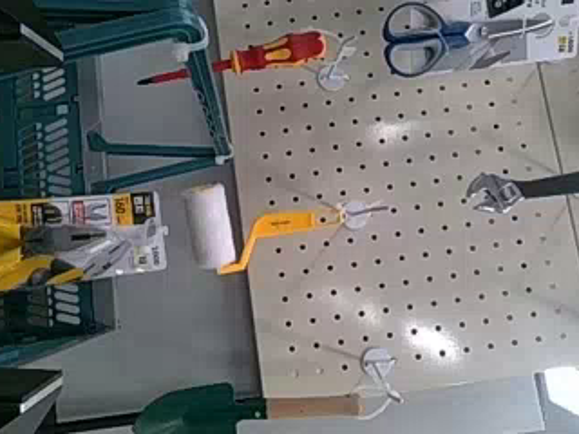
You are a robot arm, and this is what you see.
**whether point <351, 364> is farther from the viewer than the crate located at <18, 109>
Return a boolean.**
true

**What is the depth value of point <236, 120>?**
48.5 cm

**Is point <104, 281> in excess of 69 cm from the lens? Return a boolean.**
false

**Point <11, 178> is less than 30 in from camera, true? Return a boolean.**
true

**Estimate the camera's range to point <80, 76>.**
36.2 cm

